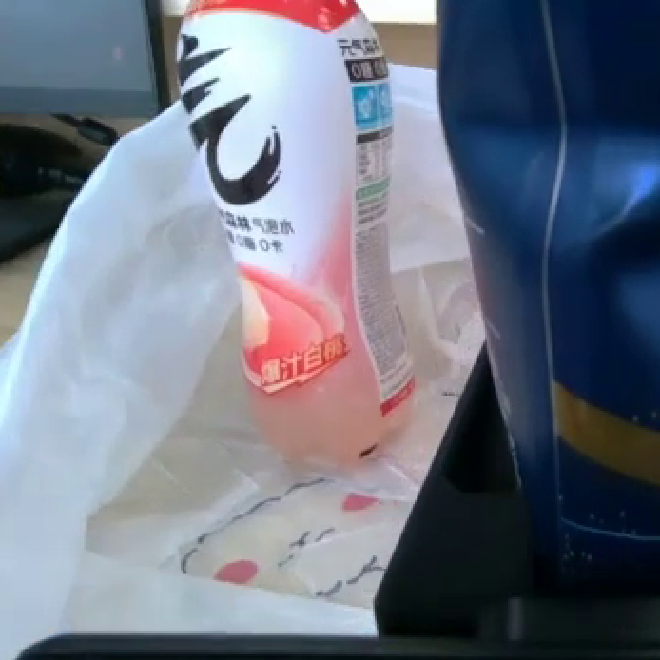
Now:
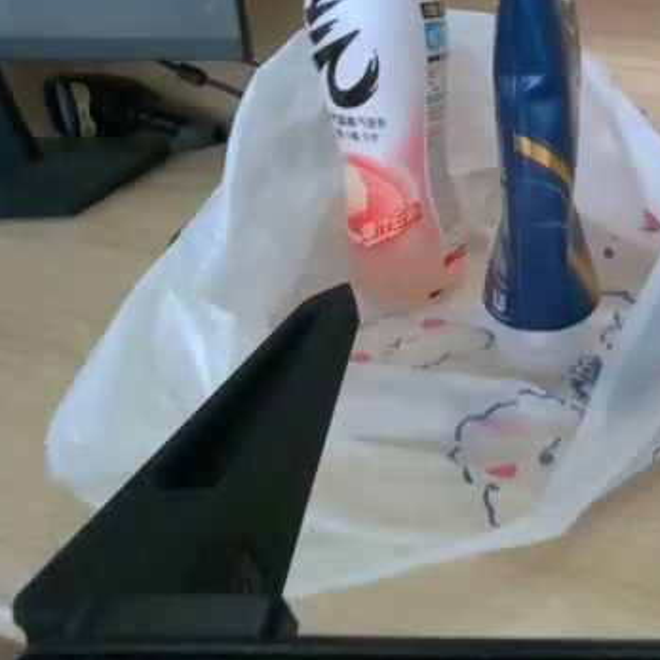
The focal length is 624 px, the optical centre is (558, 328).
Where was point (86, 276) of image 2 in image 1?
out of view
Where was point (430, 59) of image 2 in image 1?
[362, 139]
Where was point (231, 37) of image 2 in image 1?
[141, 90]
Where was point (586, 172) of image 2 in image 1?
hidden
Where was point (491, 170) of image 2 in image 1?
[458, 263]
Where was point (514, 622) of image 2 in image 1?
out of view
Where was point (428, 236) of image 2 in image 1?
[358, 378]
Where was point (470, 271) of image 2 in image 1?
[420, 409]
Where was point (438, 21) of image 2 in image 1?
[373, 86]
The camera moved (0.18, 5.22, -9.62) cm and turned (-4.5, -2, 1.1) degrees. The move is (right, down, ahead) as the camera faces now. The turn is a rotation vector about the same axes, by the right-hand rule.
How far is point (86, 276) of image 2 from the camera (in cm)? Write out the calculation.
In image 1: out of view, so can't triangulate
Depth by eye ≈ 40.6 cm
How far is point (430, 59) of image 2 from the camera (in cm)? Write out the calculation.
In image 1: (362, 139)
Lens distortion: small
Corrected for the turn = (362, 139) rotated by (4.5, 2, -1.1) degrees = (377, 90)
Shift in x = 377 - 430 = -53 px
Pixels from centre = 377 - 558 = -181 px
Depth = (focal length · move right - pixels from centre · move ahead) / shift = (624 · 0.18 - (-181) · (-9.62)) / (-53) = (112.32 - 1741.22) / (-53) = -1628.9 / (-53) = 30.7 cm
